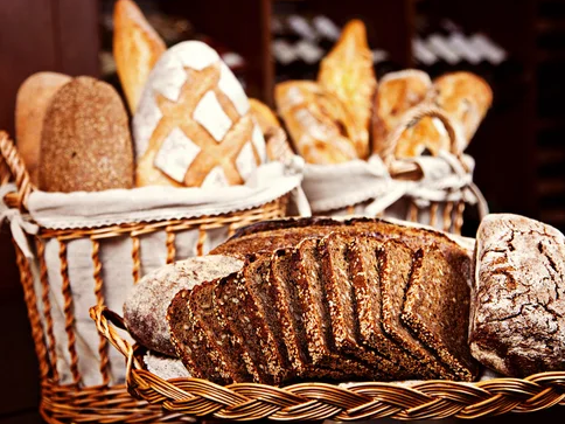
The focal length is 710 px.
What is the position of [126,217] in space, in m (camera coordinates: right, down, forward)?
(-0.21, 0.01, 0.97)

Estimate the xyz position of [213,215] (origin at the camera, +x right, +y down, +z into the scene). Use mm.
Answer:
(-98, 5, 1001)

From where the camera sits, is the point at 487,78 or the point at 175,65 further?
the point at 487,78

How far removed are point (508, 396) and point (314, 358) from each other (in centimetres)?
19

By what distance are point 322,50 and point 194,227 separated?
2.52m

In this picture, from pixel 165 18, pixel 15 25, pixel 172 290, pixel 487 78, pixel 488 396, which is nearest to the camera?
pixel 488 396

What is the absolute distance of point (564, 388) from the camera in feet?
2.24

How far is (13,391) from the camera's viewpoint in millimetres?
1092

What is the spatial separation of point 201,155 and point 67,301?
298 millimetres

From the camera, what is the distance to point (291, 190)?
3.70 ft

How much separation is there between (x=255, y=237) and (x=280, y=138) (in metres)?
0.42

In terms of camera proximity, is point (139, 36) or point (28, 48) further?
point (28, 48)

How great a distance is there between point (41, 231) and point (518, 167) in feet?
12.2

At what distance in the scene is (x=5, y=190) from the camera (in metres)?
1.11

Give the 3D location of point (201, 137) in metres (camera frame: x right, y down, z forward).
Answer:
(-0.13, -0.12, 1.12)

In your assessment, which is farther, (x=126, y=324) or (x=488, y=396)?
(x=126, y=324)

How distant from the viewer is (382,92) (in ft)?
5.32

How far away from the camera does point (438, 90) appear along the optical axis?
5.38ft

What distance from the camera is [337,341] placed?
68 cm

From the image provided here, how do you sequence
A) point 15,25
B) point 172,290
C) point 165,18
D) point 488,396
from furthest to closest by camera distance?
point 165,18 > point 15,25 > point 172,290 > point 488,396

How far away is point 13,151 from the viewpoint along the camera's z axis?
1044 millimetres

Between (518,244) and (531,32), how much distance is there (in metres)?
3.63

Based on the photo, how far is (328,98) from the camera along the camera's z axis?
61.1 inches
